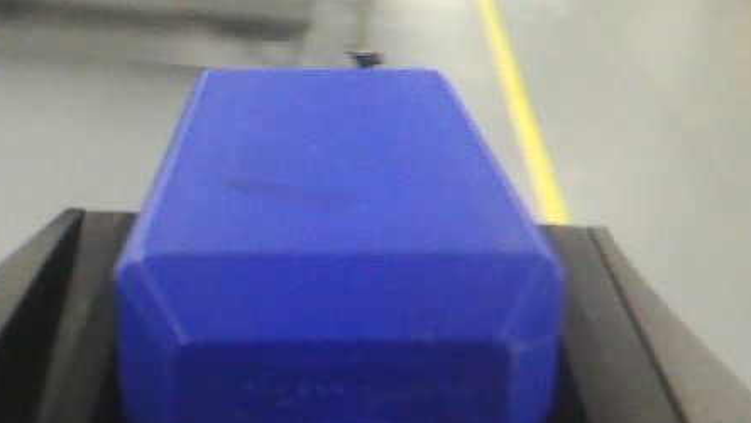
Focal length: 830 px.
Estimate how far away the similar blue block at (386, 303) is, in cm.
7.9
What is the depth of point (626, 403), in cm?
7.8
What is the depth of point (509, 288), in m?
0.079
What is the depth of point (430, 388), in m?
0.077
